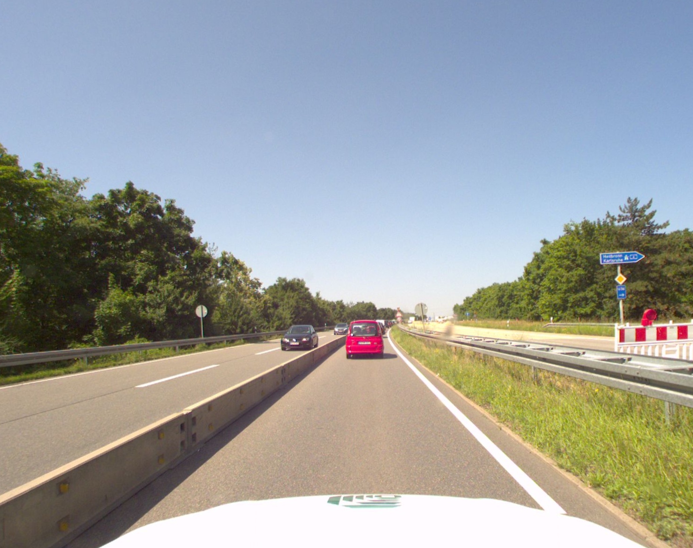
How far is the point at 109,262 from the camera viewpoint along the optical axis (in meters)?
31.9

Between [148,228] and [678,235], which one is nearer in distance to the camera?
[148,228]

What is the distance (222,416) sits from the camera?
256 inches

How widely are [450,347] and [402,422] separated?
411 inches

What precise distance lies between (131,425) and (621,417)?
6742 millimetres

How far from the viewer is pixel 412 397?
29.2 feet

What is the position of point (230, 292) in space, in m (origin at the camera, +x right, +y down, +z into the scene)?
(-12.62, 2.20, 50.32)

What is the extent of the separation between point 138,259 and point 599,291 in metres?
40.2

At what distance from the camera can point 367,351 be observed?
734 inches

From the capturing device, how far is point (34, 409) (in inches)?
335

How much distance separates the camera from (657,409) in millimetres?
4603

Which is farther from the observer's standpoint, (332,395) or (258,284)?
(258,284)

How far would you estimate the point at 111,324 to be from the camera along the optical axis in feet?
93.5

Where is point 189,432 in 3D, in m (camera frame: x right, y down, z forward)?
(-1.83, 1.83, 5.18)

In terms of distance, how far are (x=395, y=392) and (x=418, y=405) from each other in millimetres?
1514

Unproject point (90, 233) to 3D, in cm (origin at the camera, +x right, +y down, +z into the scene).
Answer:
(-1755, -259, 3222)

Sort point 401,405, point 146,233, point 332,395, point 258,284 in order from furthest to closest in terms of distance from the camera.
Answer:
point 258,284
point 146,233
point 332,395
point 401,405

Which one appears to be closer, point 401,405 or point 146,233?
point 401,405

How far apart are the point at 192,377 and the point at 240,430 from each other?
24.3 feet

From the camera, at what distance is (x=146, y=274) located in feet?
106

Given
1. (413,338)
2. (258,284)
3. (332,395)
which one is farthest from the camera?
(258,284)

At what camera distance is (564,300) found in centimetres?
4580

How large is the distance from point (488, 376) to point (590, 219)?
4330 cm
